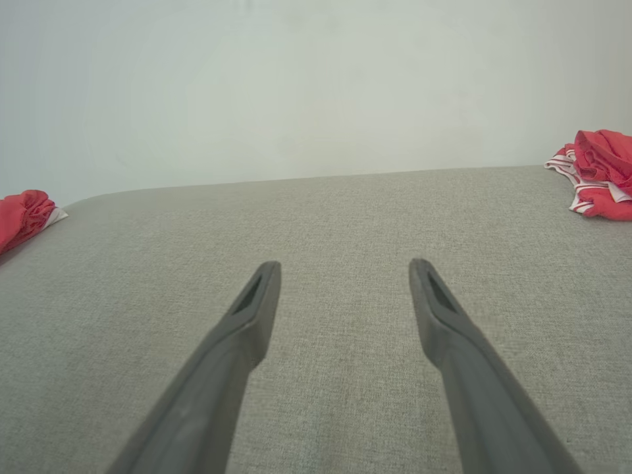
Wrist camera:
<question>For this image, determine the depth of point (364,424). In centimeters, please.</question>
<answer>15.9</answer>
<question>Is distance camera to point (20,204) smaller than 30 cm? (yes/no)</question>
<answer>no</answer>
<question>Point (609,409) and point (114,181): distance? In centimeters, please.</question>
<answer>97.3</answer>
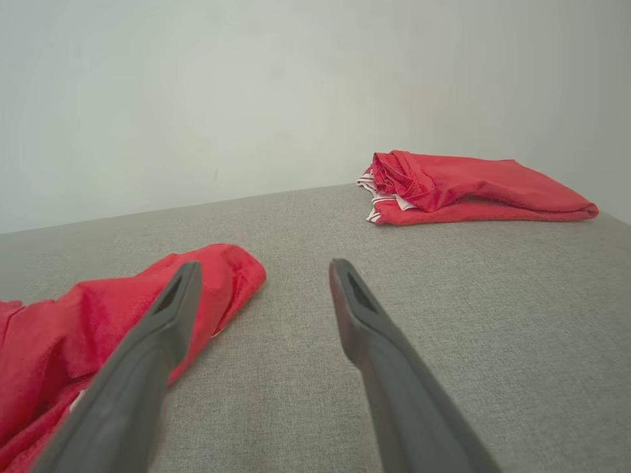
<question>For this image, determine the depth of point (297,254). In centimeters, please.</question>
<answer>30.9</answer>
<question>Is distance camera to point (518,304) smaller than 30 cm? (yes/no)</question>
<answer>yes</answer>
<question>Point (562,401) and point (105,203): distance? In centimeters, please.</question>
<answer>74.3</answer>
